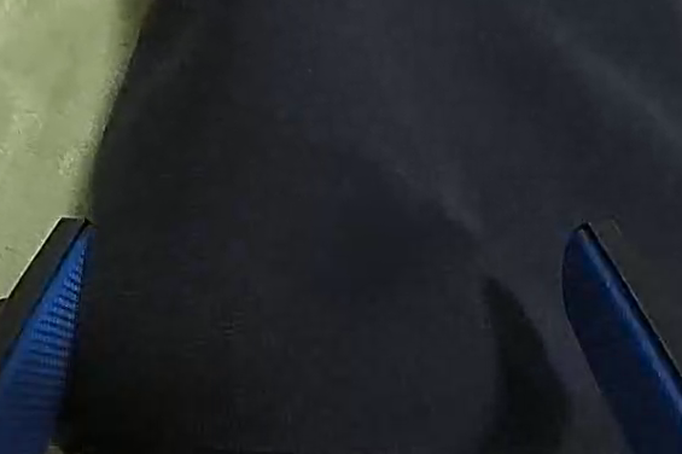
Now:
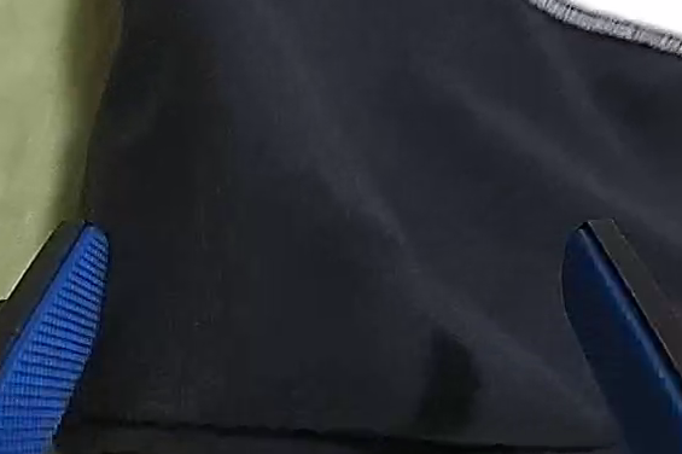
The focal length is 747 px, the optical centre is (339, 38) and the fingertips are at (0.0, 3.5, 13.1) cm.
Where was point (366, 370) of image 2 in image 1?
[414, 361]
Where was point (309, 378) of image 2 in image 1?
[347, 365]
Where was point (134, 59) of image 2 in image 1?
out of view
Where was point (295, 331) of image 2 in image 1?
[337, 308]
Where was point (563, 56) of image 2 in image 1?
out of view
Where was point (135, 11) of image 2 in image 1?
out of view
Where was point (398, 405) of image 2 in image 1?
[451, 405]
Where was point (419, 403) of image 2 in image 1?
[476, 406]
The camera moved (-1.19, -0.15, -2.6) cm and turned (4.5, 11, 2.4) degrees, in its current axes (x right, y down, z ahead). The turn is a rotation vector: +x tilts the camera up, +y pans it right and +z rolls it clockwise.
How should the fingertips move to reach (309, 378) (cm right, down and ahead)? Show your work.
Match in image 1: (347, 365)
Lens distortion: large, but it has little effect on this depth
With the camera's turn undone = (347, 365) rotated by (-4.5, -11, -2.4) degrees = (215, 446)
Parallax in x = 215 − 309 = -94 px
Pixels from centre = 215 − 339 = -124 px
Depth = (focal length × move right − pixels from centre × move ahead) ÷ parallax = (747 × (-1.19) − (-124) × (-2.6)) ÷ (-94) = (-888.93 − 322.4) ÷ (-94) = -1211.33 ÷ (-94) = 12.9 cm
Right of the camera ≈ -0.6 cm
Down from the camera ≈ 6.3 cm
Offset = (right, down, depth) − fingertips = (-0.6, 6.3, 12.9) − (0.0, 3.5, 13.1) = (-0.6, 2.8, -0.2) cm
Between the fingers? no
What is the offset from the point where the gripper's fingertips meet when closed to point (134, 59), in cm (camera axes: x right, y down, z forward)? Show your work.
Match in image 1: out of view, so can't triangulate
Depth by eye ≈ 17.8 cm
Right of the camera = (x − centre x) × depth ÷ focal length = (134 − 339) × 17.8 ÷ 747 = -4.9 cm
Down from the camera = (y − centre y) × depth ÷ focal length = (59 − 38) × 17.8 ÷ 747 = 0.5 cm
Offset = (right, down, depth) − fingertips = (-4.9, 0.5, 17.8) − (0.0, 3.5, 13.1) = (-4.9, -3.0, 4.7) cm
Between the fingers? no
